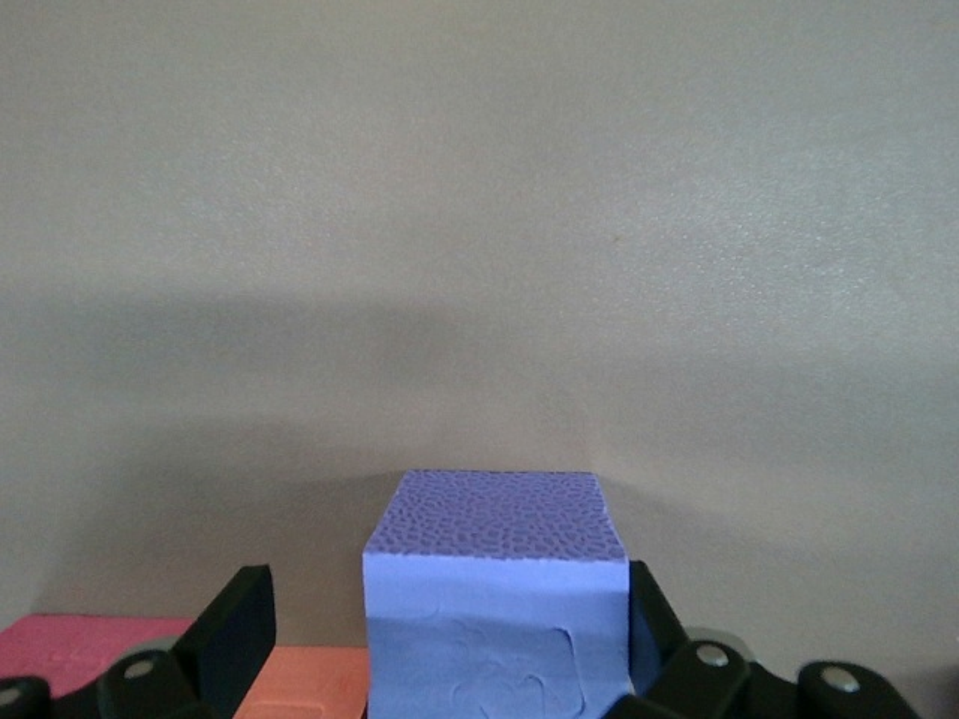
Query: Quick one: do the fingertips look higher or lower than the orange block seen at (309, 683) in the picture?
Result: higher
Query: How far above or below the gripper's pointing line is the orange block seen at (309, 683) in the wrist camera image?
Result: down 4.6 centimeters
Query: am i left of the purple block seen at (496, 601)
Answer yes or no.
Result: yes
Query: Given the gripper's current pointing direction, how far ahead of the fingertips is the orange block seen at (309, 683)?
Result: 1.6 centimeters
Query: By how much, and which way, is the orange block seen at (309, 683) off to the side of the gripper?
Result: left 4.5 centimeters
